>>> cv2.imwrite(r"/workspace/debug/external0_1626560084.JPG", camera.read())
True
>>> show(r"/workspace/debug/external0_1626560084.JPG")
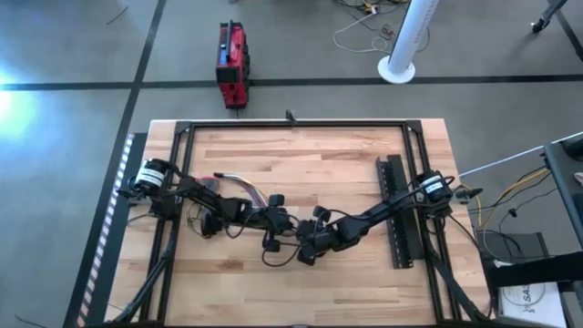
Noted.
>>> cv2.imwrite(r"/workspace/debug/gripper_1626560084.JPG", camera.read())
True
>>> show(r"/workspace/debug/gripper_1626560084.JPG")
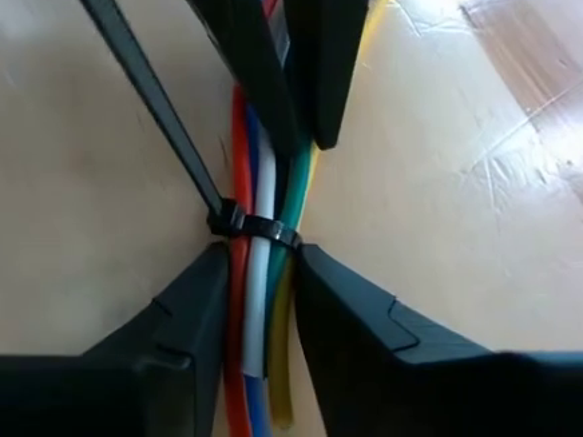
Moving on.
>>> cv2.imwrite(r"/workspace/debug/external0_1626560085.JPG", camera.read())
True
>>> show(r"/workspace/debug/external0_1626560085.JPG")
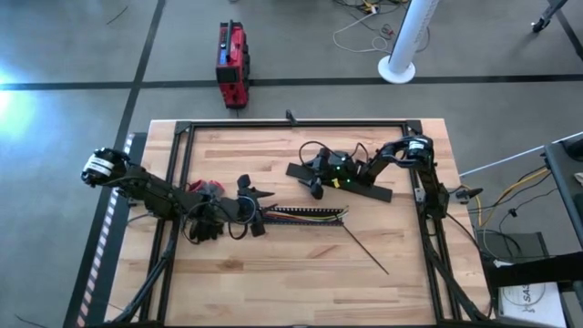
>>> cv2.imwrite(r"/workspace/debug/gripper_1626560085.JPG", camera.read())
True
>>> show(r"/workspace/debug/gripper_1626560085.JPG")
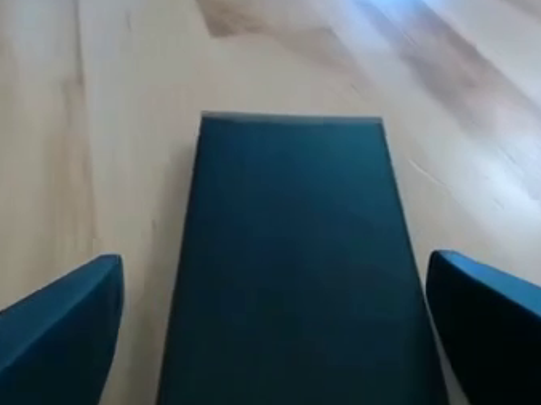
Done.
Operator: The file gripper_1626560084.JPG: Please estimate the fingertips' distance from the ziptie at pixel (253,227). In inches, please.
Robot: 0.6 inches from the fingertips.
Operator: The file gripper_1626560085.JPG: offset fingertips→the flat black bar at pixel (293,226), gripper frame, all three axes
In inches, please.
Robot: Looks like 0.0 inches to the left, 0.5 inches up and 0.1 inches forward.
